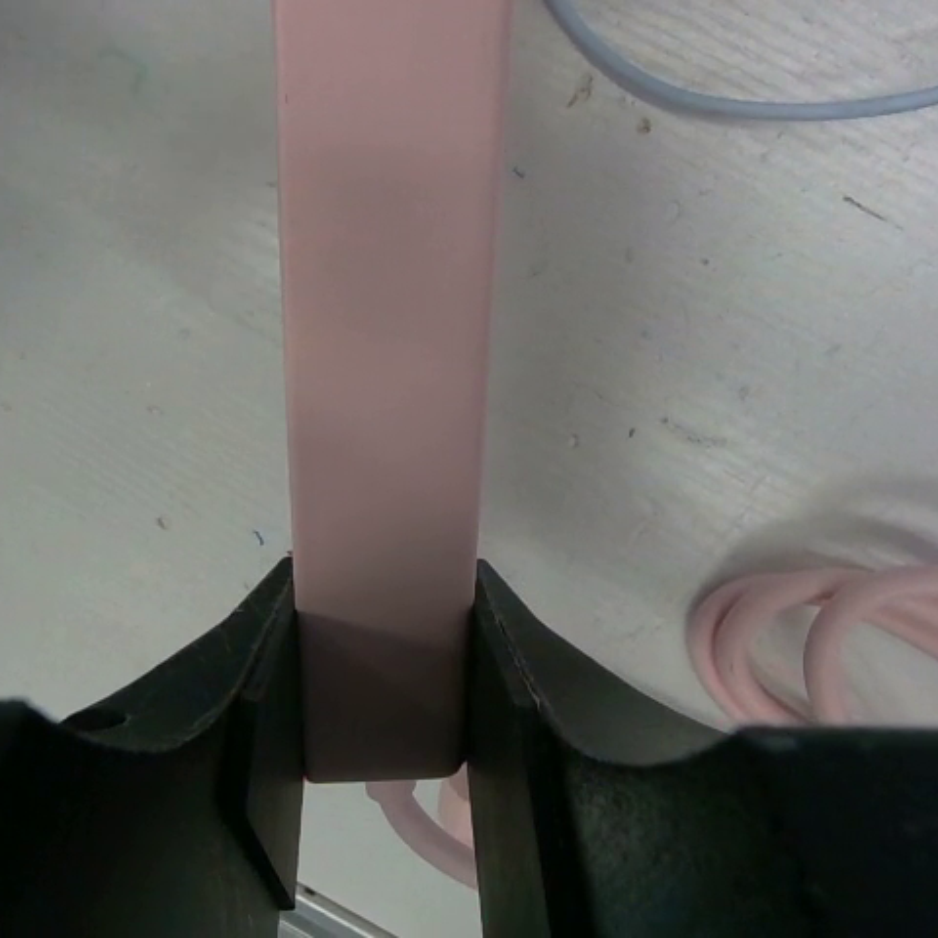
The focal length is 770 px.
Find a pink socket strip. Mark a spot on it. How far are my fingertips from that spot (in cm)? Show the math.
Where the fingertips would meet: at (387, 574), depth ≈ 14.9 cm
Pink socket strip: at (389, 83), depth ≈ 8.6 cm
Ahead = object depth - fingertip depth = 8.6 - 14.9 = -6.3 cm
Right of the fingertips ≈ 0.1 cm
Down from the fingertips ≈ -6.3 cm
Total distance = √(ahead² + right² + down²) = √((-6.3)² + 0.1² + (-6.3)²) = 8.9 cm
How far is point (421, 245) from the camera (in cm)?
9.3
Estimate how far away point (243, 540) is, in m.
0.23
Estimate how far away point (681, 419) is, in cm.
18.2
